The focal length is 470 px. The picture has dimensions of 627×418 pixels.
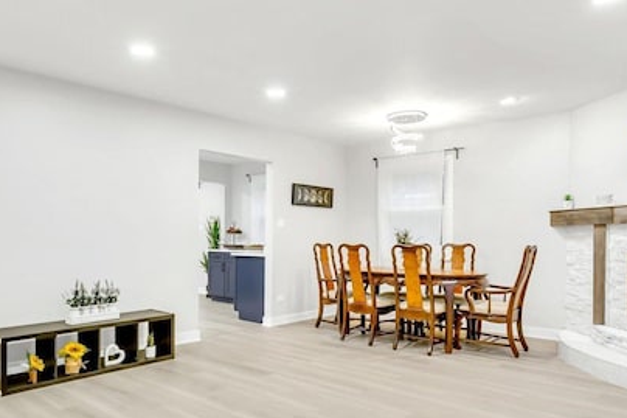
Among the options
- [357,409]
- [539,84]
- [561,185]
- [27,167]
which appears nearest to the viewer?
[357,409]

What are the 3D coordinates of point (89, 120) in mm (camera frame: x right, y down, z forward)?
(-2106, -816, 4337)

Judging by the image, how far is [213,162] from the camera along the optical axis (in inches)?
369

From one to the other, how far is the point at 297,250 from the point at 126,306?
2.74 metres

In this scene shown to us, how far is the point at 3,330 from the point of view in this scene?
3466 mm

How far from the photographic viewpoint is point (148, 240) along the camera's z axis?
472 cm

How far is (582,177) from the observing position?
5430mm

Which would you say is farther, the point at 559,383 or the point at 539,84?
the point at 539,84

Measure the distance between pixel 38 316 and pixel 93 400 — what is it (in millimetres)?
1159

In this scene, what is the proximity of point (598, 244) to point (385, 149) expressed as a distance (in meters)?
3.02

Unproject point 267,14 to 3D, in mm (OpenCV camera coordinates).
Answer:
(-309, -1218, 3137)

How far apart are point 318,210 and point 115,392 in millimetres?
4263

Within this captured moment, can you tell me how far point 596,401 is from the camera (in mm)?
3427

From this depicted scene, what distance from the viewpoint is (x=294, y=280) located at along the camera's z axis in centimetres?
662

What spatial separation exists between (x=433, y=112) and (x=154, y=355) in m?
4.02

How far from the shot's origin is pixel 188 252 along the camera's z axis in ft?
16.6

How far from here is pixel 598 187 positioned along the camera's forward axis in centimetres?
521

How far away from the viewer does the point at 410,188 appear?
686 cm

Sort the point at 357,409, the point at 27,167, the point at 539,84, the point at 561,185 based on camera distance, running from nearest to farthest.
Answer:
the point at 357,409 < the point at 27,167 < the point at 539,84 < the point at 561,185

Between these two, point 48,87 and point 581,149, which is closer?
point 48,87

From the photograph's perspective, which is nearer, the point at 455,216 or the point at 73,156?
the point at 73,156

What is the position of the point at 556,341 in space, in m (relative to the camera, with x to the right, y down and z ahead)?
(2.72, 1.52, 5.52)

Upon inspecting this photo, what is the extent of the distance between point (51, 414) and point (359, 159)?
5.57 metres
